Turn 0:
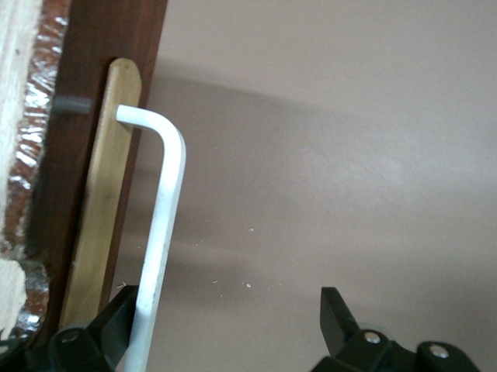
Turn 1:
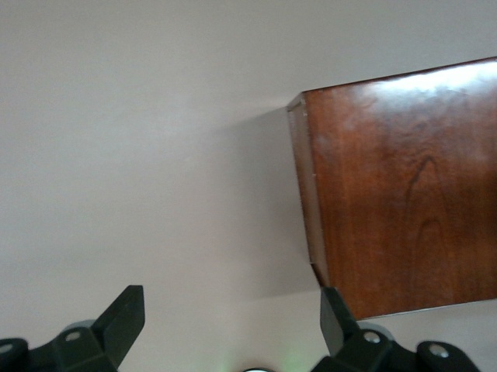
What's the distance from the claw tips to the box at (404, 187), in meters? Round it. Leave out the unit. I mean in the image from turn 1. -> 0.34
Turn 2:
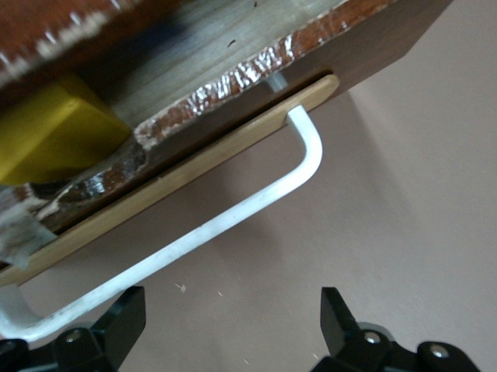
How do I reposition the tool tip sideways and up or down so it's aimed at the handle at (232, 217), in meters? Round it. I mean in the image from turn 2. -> right: 0.00, then up: 0.05
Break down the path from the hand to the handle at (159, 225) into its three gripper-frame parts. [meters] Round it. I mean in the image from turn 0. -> left: 0.03, then up: 0.05, then back: 0.03
